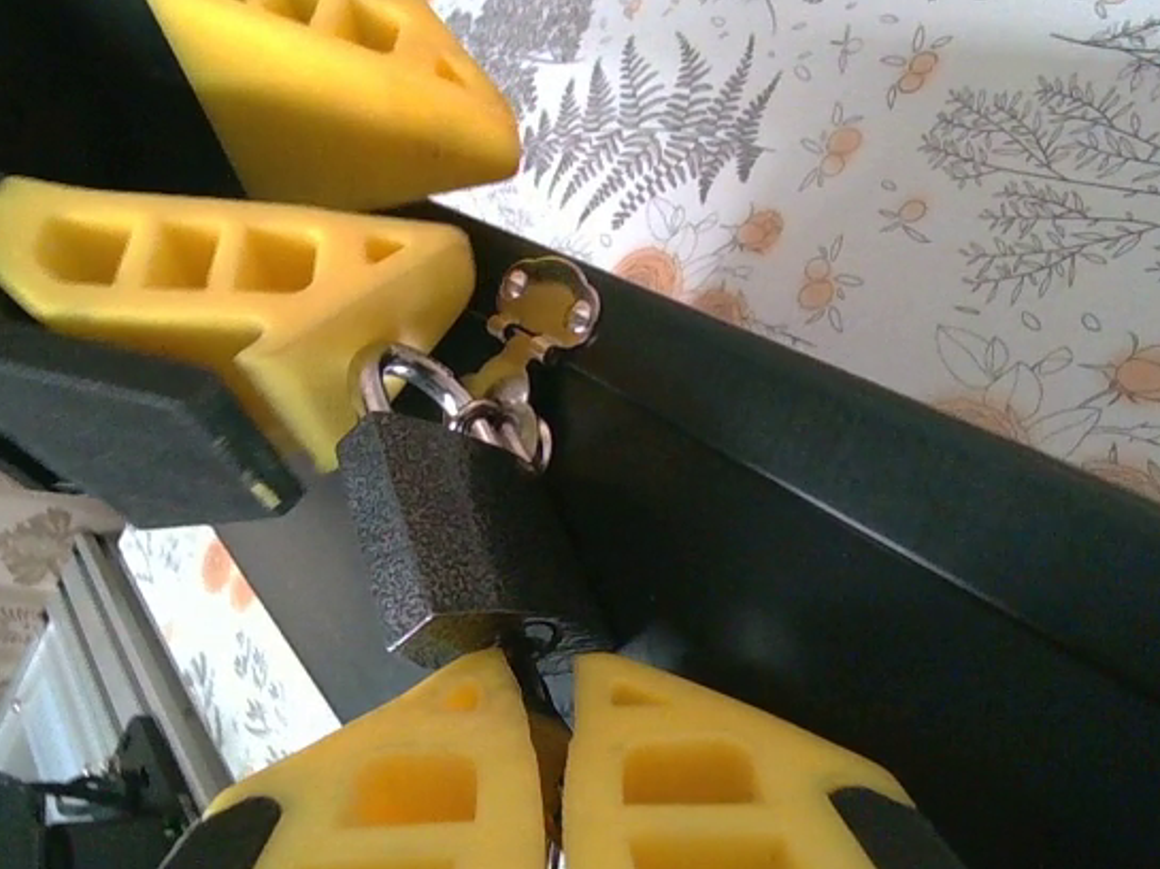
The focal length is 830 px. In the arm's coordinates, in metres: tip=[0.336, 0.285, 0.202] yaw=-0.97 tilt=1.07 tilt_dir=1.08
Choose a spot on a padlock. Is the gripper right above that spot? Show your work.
Padlock: pixel (467, 550)
Going straight down, the gripper lands at: (1001, 738)
Gap right in the image ≈ -0.001 m
Gap up in the image ≈ 0.014 m
Image right, in the arm's axes = (cos(yaw), sin(yaw)) = (cos(-0.97), sin(-0.97)) = (0.565, -0.825)
Image up, in the arm's axes = (-sin(yaw), cos(yaw)) = (0.825, 0.565)
Move = gap right × image right + gap up × image up = -0.001 × (0.565, -0.825) + 0.014 × (0.825, 0.565) = (0.011, 0.009) m
Target = tip + move = (0.336, 0.285) + (0.011, 0.009) = (0.347, 0.294) m
Distance to move = √(0.011² + 0.009²) = 0.014 m
Lined up (within 0.02 m)? 0.014 < 0.02, so yes
